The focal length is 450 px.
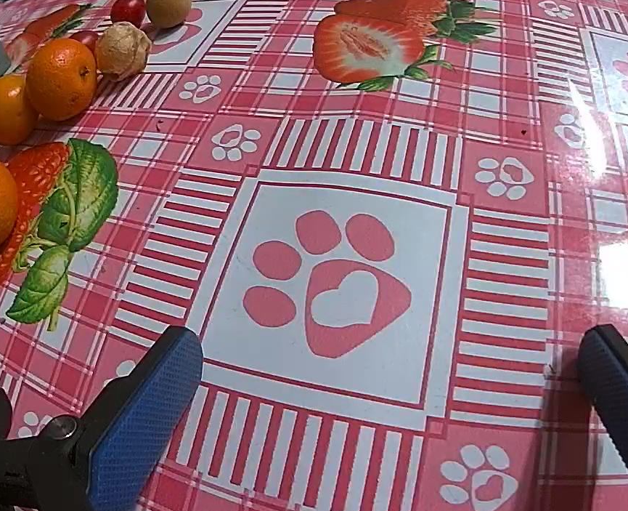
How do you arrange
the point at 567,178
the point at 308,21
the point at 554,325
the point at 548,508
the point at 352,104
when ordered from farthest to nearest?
the point at 308,21 > the point at 352,104 > the point at 567,178 > the point at 554,325 > the point at 548,508

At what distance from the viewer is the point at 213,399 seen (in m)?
0.115

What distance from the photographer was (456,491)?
0.094 metres

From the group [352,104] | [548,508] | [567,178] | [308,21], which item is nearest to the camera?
[548,508]

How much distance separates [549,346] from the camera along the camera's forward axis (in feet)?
0.351

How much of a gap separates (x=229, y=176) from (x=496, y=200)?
3.54 inches

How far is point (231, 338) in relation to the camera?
0.123 m

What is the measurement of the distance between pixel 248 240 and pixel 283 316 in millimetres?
28

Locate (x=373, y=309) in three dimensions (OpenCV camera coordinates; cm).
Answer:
(1.6, 1.5, 12.1)

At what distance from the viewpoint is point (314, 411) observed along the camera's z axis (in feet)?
0.360

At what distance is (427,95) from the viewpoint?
15.8 cm

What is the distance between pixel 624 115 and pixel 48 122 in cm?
26.5

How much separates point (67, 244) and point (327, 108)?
11.1cm

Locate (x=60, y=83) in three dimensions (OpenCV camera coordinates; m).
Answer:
(-0.116, -0.070, 0.164)

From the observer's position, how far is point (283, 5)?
8.15 inches

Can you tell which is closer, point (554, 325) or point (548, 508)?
point (548, 508)

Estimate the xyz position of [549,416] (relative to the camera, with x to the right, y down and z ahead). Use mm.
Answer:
(58, 43, 98)

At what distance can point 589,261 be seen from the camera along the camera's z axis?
0.380 feet

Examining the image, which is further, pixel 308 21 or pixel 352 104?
pixel 308 21

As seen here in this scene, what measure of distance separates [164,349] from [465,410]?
7.5 centimetres

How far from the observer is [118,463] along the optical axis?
0.245 feet

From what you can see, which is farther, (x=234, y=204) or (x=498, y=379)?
(x=234, y=204)

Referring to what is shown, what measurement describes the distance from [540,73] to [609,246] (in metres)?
0.085
